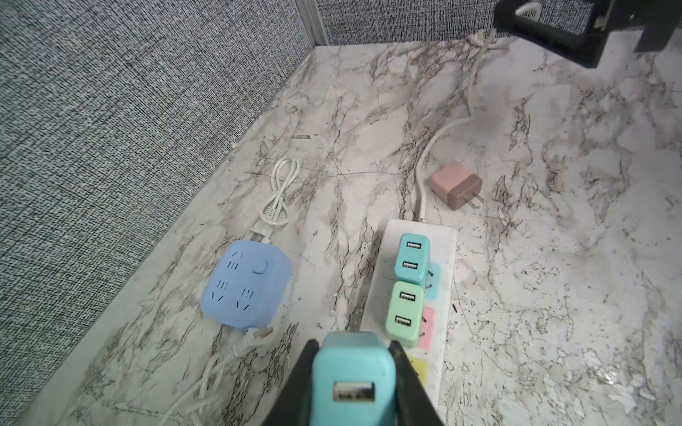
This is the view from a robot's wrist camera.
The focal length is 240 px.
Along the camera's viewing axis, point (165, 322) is 0.318 m out.
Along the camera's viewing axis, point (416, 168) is 0.331 m out.
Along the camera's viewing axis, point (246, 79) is 0.517 m out.
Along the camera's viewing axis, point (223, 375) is 0.264 m out.
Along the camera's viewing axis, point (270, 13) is 0.529 m out.
